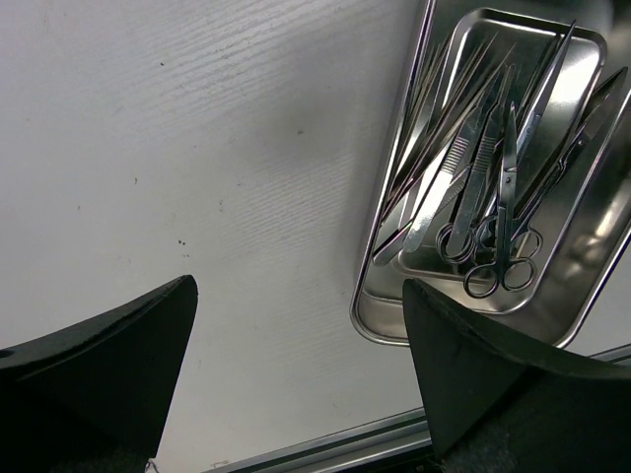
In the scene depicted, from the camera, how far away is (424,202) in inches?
10.17

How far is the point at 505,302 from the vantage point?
0.953 feet

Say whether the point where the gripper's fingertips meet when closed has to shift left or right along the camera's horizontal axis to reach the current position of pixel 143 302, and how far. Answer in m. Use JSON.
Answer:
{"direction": "left", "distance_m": 0.044}

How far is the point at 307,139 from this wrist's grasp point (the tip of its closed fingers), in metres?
0.124

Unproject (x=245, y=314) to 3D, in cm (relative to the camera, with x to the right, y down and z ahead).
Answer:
(-5.2, 5.7, 30.0)

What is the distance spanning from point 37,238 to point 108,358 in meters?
0.233

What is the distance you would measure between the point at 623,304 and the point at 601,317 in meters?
0.019

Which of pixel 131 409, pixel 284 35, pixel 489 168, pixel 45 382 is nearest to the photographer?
pixel 45 382

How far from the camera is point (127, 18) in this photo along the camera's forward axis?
21.1 cm

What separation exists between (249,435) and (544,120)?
347 millimetres

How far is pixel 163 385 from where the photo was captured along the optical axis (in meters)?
0.117

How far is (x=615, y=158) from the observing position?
0.776 ft

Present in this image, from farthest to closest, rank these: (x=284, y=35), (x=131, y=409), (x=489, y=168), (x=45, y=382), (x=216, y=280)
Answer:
(x=216, y=280) > (x=489, y=168) > (x=284, y=35) > (x=131, y=409) > (x=45, y=382)

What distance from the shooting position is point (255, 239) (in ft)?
0.894

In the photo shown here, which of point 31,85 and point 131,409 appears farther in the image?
point 31,85

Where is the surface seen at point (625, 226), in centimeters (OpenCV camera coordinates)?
(18.2, -0.9, 22.3)

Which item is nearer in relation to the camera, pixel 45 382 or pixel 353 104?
pixel 45 382

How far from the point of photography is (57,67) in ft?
0.723

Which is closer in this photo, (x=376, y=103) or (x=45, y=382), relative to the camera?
(x=45, y=382)

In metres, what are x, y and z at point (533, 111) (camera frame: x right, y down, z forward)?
(0.135, -0.079, 0.235)

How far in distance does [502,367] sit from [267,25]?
0.698ft

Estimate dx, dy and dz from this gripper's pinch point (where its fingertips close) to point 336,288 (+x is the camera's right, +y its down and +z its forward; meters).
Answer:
(0.022, 0.018, 0.143)

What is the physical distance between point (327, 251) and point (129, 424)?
0.194 meters

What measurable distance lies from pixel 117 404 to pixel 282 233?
18.7 centimetres

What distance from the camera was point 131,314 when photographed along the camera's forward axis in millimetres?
101

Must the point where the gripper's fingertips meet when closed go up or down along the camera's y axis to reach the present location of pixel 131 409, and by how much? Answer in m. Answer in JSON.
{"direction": "down", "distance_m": 0.026}

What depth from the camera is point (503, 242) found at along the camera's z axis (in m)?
0.267
